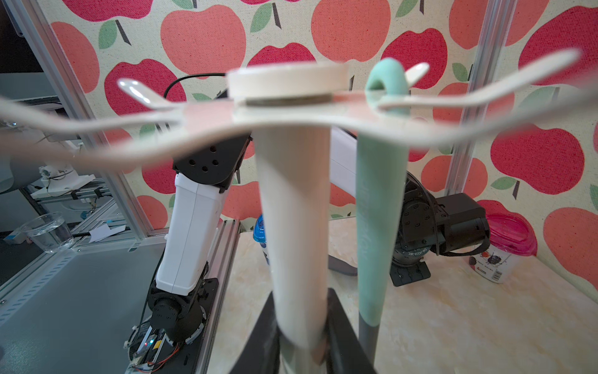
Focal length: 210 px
The image puts the spot at pixel x=345, y=338 at a depth of 68 mm.
From where the picture was taken, the spot at pixel x=116, y=68 is about 494 mm away.
The distance from the camera to the spot at pixel x=112, y=280 is 528 mm.
Along the viewing axis, the spot at pixel x=170, y=322 lies beyond the spot at pixel x=360, y=362 by 288 mm.
The depth of the spot at pixel x=126, y=207 is 620 mm.
The spot at pixel x=380, y=299 is at a depth of 105 mm.
